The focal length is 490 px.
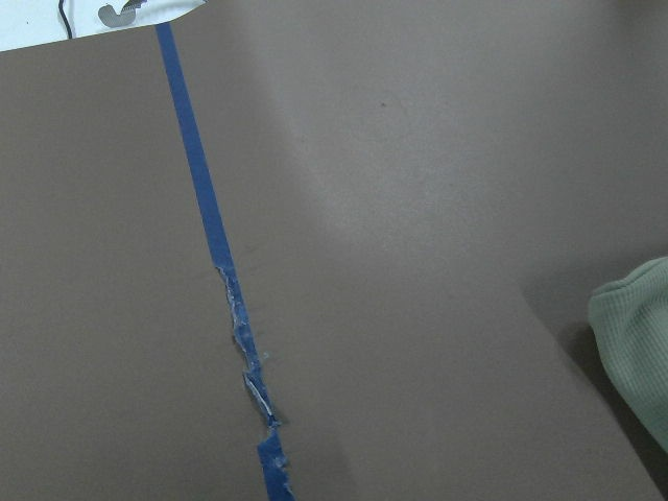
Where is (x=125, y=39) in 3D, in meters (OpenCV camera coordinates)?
(-0.142, -0.146, 0.329)

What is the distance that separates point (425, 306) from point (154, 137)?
0.612 feet

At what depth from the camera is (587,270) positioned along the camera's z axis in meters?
0.258

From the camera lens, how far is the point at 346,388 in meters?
0.225

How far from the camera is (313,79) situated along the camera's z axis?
318 mm

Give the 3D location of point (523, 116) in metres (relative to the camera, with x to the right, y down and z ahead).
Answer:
(0.120, -0.087, 0.309)

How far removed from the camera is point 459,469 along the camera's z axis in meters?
0.210

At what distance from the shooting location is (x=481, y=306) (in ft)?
0.809

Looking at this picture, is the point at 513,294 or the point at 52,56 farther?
the point at 52,56

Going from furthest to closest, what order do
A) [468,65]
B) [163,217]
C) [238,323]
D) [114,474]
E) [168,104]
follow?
[468,65], [168,104], [163,217], [238,323], [114,474]

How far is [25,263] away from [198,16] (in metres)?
0.206

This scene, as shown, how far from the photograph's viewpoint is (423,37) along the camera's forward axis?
34.2cm

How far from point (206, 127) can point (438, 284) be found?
6.57 inches

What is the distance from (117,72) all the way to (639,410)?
1.156ft

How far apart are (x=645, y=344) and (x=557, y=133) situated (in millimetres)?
138

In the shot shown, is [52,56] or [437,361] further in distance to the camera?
[52,56]

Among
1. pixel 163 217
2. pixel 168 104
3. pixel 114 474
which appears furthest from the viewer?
pixel 168 104

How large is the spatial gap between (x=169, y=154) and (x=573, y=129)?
24.9 centimetres

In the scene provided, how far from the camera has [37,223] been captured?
0.853 ft

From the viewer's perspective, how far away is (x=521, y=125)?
0.305 m

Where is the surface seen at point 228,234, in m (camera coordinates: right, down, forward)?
(-0.057, -0.010, 0.261)

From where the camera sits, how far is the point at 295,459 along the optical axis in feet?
0.688

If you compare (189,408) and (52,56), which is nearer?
(189,408)
